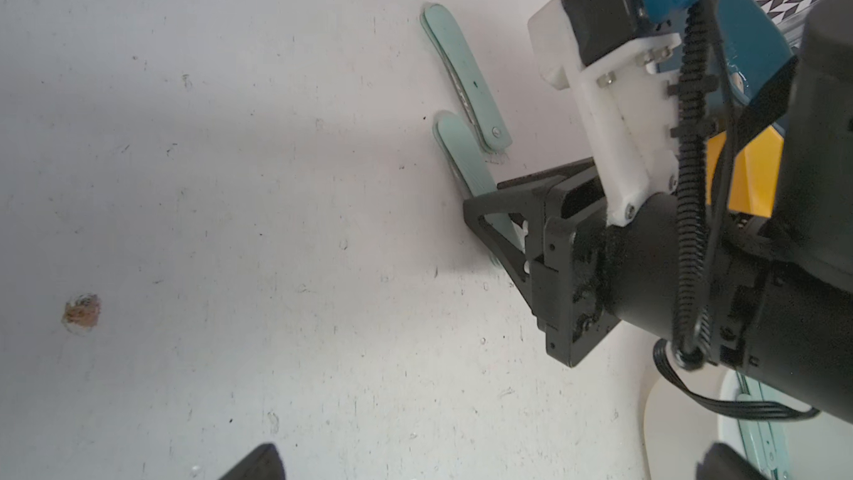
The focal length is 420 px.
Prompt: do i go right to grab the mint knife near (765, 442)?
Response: yes

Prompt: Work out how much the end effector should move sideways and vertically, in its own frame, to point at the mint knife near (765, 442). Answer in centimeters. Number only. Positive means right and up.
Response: [27.7, -27.3]

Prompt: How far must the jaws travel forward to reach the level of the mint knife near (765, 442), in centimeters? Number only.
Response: 20.8

